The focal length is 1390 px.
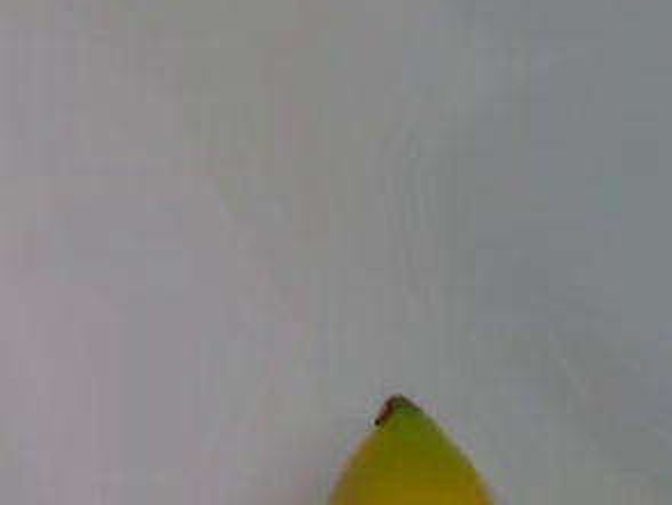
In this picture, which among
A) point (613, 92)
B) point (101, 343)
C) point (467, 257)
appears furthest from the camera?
point (613, 92)

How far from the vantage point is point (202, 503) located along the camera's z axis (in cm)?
25.9

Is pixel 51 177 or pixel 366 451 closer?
pixel 366 451

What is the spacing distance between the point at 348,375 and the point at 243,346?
0.071 ft

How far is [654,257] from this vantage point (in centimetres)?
31.2

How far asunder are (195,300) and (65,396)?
0.114 feet

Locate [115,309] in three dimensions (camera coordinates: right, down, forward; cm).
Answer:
(-4.4, 1.2, 28.0)

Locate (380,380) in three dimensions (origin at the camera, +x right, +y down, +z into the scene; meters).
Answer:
(0.009, 0.025, 0.281)

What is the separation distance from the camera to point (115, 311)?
28.0 centimetres

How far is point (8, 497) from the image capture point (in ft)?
0.83

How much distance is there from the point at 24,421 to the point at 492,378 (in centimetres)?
9.3

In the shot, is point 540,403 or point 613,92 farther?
point 613,92

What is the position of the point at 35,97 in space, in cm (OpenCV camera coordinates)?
(-6.8, -3.5, 31.1)

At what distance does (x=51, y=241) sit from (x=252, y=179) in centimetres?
4.7

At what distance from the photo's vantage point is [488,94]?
0.34 metres

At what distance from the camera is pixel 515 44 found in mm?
347

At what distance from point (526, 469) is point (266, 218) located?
7.4 centimetres

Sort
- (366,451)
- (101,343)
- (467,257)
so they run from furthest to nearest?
(467,257)
(101,343)
(366,451)

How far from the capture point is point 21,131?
0.30 m

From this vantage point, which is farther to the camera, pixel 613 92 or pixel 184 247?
pixel 613 92

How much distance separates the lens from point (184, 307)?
11.16 inches

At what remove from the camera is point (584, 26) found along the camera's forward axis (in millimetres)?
355

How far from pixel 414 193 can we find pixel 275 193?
0.03m
